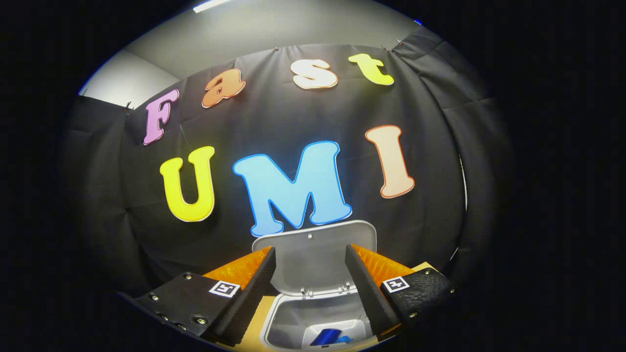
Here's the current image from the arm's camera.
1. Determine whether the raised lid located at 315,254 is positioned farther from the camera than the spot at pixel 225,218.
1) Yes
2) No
2
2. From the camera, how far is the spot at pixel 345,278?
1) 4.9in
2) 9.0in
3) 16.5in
2
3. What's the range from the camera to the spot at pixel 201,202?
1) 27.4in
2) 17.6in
2
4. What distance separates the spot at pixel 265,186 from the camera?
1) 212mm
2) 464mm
2
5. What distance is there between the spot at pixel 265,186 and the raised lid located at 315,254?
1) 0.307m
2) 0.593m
1
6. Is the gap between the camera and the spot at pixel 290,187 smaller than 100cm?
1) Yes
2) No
1
